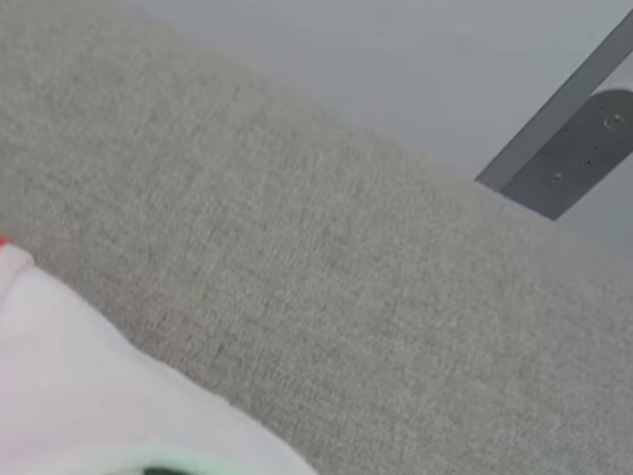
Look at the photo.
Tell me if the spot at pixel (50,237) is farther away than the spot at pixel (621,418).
no
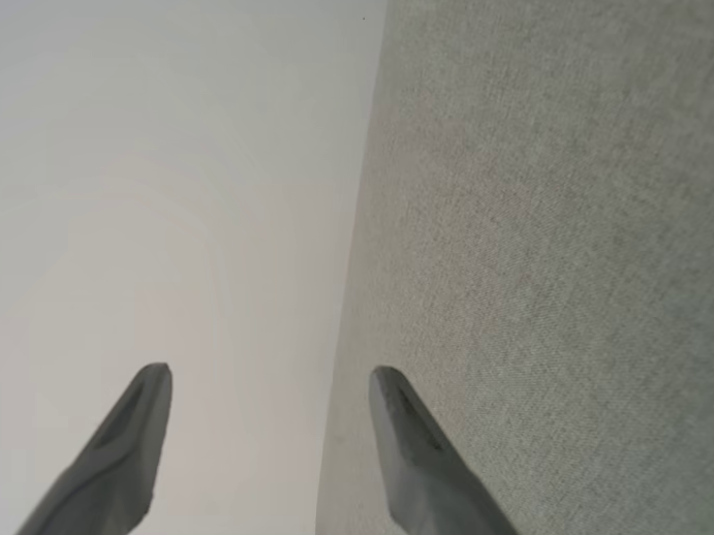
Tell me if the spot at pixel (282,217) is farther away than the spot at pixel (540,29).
yes
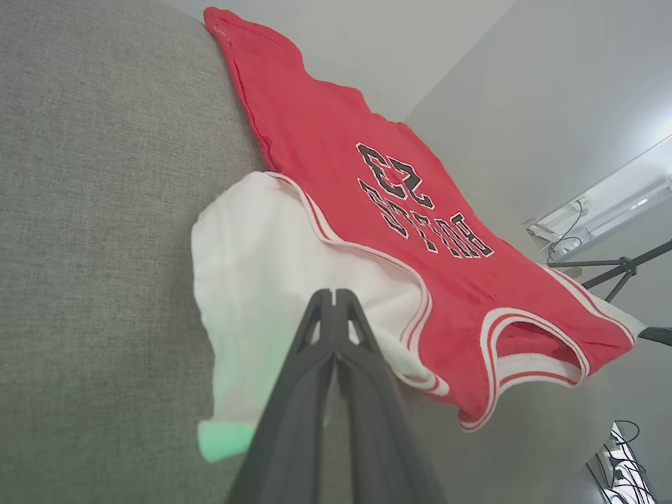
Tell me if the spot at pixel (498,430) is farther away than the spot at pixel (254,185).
yes
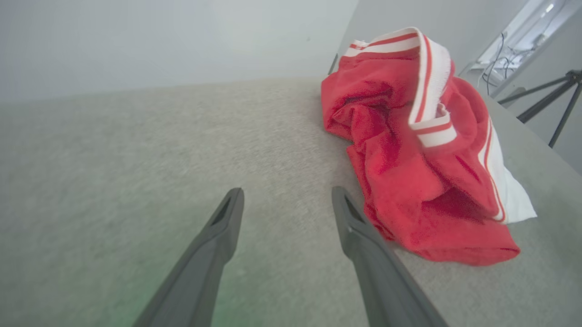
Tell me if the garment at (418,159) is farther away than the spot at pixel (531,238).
no
